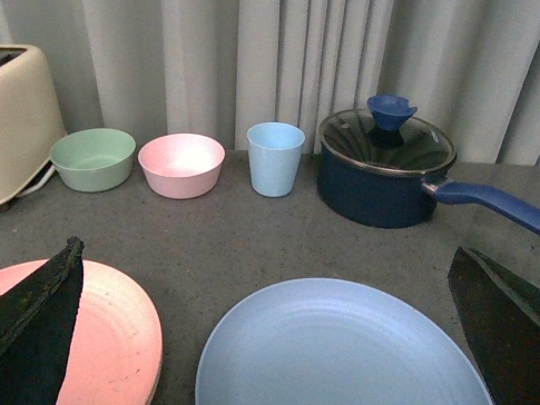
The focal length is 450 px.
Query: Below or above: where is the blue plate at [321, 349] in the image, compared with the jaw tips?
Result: Below
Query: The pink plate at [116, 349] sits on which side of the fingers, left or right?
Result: Left
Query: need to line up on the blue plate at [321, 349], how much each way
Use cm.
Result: Right: 7.5 centimetres, then down: 27.0 centimetres
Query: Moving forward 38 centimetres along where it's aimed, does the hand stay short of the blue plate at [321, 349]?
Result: No
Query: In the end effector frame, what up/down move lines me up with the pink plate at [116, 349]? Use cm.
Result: Down: 26.1 centimetres
